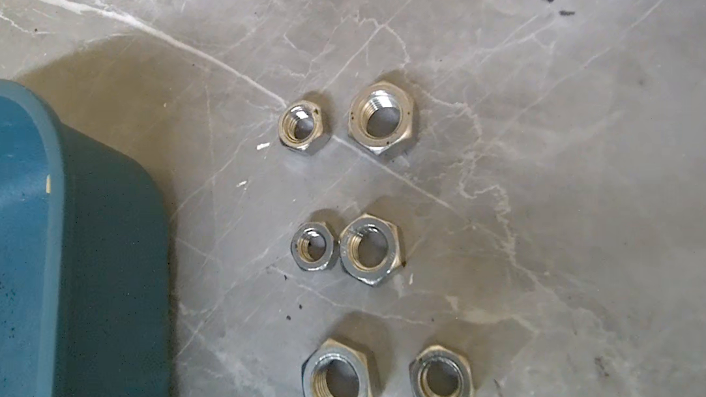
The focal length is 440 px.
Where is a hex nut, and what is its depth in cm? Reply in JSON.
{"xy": [304, 125], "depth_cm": 18.2}
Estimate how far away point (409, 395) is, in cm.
14.8
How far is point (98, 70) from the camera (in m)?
0.235
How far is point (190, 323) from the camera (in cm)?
18.3
